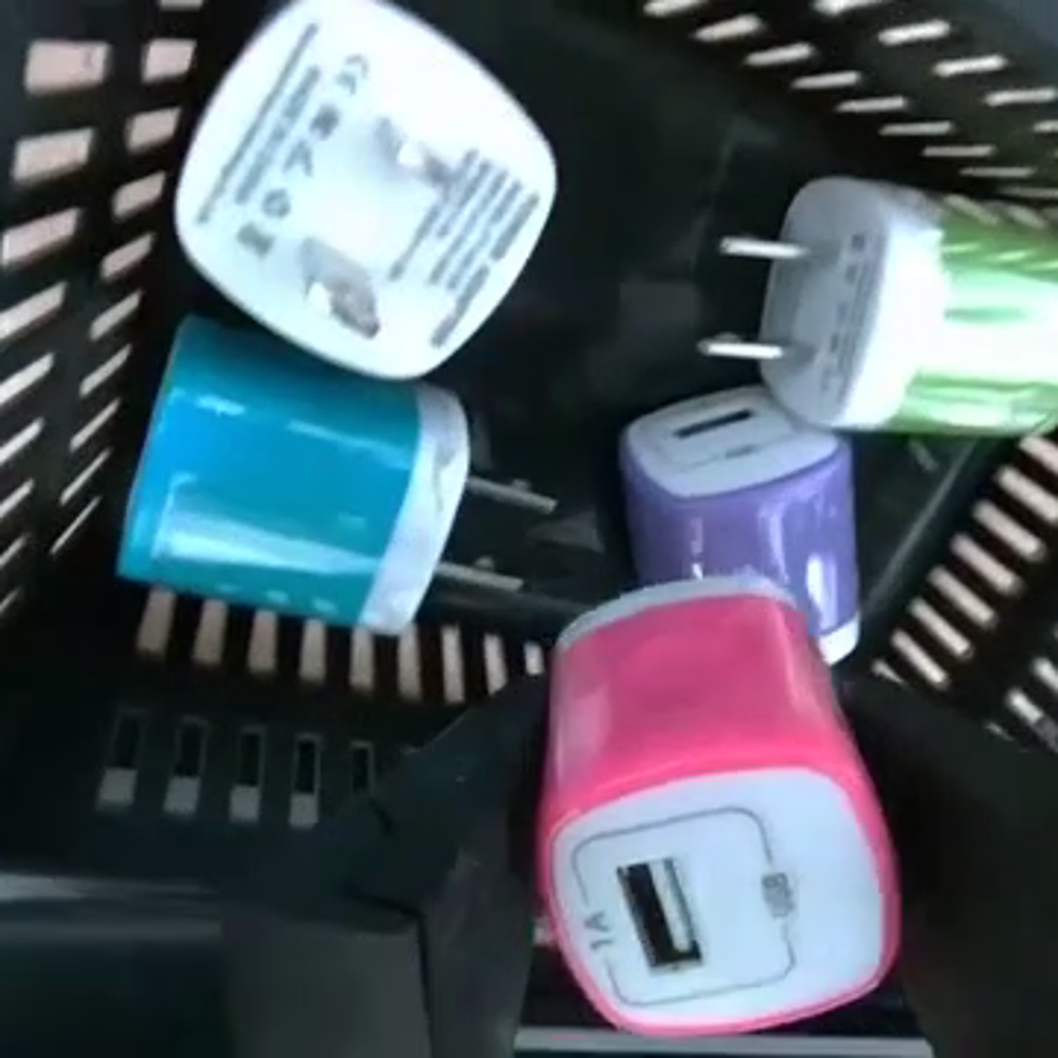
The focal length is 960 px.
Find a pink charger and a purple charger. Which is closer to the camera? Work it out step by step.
Pink charger: at (718, 865), depth ≈ 7.0 cm
Purple charger: at (736, 474), depth ≈ 13.1 cm
Compare the depths: 7.0 < 13.1
Closer: pink charger
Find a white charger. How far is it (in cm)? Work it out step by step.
Pixel: (365, 195)
Edge pixels: (219, 90), (510, 284)
Span in pixels = √((510 - 219)² + (284 - 90)²) = 350 px
Real span ≈ 3.1 cm
Distance = focal length · real span / span in pixels = 960 · 3.1 / 350 = 8.5 cm
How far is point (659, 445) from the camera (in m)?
0.138
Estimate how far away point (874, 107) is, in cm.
11.8
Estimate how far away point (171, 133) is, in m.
0.108
